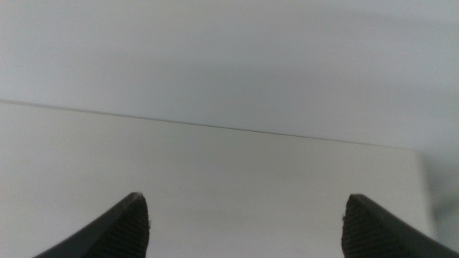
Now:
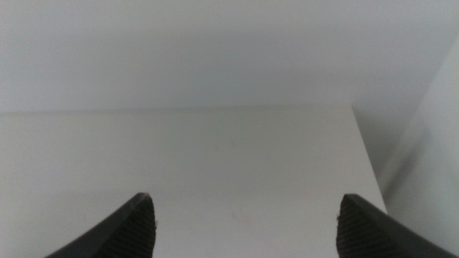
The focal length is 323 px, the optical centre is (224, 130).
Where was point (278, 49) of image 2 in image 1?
[363, 93]
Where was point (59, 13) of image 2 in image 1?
[151, 35]
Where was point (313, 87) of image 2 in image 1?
[383, 127]
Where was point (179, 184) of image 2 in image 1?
[245, 213]
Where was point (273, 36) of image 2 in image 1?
[363, 82]
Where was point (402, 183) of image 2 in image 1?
[441, 221]
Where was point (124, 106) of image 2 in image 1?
[189, 119]
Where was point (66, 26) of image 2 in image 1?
[155, 47]
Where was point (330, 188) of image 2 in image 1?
hidden
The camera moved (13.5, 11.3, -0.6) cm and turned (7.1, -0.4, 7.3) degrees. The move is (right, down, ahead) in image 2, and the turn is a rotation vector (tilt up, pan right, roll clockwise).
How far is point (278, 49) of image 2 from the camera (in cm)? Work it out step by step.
Match in image 1: (363, 93)
Lens distortion: small
Corrected for the turn = (363, 93) rotated by (-7.1, 0.4, -7.3) degrees = (361, 116)
Shift in x = 361 - 278 = 83 px
Pixels from centre = 361 - 224 = 137 px
Depth = (focal length * move right - pixels from centre * move ahead) / shift = (323 * 13.5 - 137 * (-0.6)) / 83 = (4360.5 - (-82.2)) / 83 = 4442.7 / 83 = 53.5 cm
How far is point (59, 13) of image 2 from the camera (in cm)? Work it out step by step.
Match in image 1: (151, 35)
Lens distortion: small
Corrected for the turn = (151, 35) rotated by (-7.1, 0.4, -7.3) degrees = (147, 87)
Shift in x = 147 - 59 = 88 px
Pixels from centre = 147 - 224 = -77 px
Depth = (focal length * move right - pixels from centre * move ahead) / shift = (323 * 13.5 - (-77) * (-0.6)) / 88 = (4360.5 - 46.2) / 88 = 4314.3 / 88 = 49.0 cm
